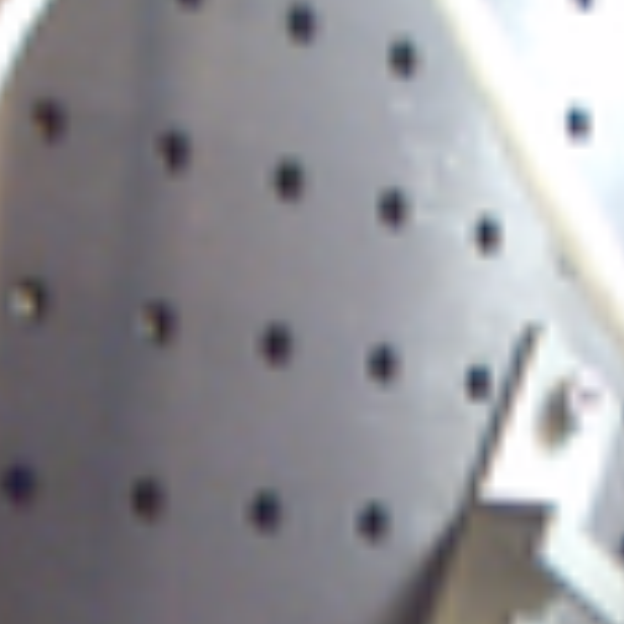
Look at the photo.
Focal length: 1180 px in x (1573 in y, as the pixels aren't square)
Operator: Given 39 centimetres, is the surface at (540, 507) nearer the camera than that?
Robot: Yes.
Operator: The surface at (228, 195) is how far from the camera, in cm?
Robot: 22.3 centimetres.
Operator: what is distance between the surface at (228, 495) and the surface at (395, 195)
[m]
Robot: 0.061 metres.
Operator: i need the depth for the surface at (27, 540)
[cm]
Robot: 20.1 centimetres.
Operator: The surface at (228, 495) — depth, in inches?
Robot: 8.7 inches.
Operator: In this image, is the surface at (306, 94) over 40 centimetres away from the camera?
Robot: No.
